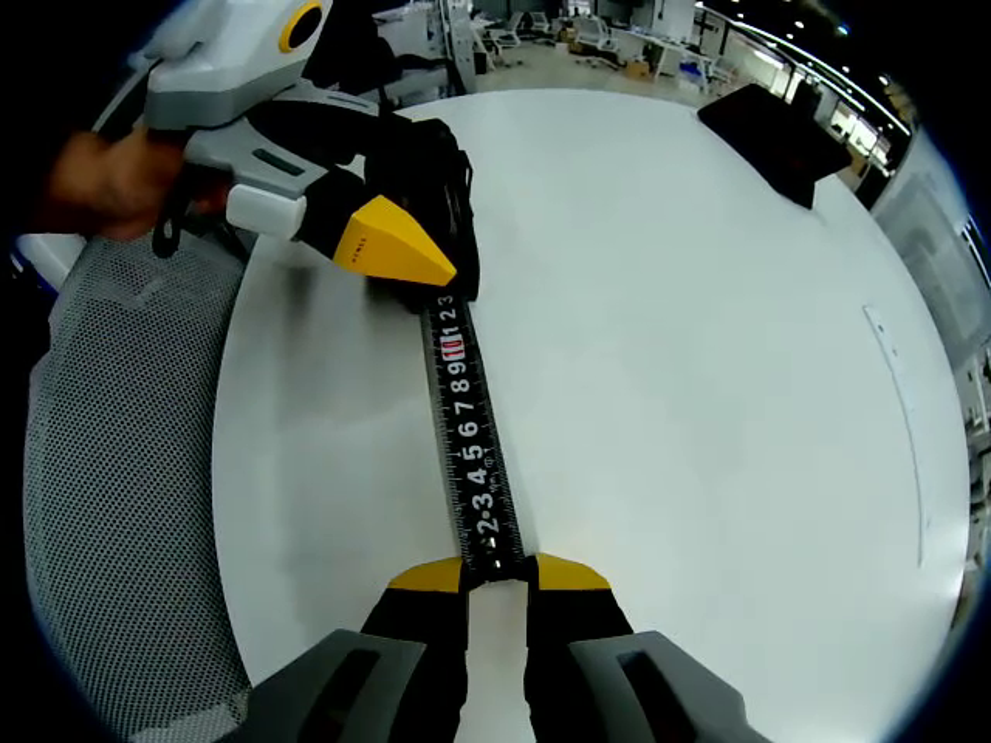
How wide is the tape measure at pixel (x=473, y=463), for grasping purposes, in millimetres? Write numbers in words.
Twenty-three millimetres
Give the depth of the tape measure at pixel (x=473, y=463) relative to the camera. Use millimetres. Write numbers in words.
One hundred twenty millimetres
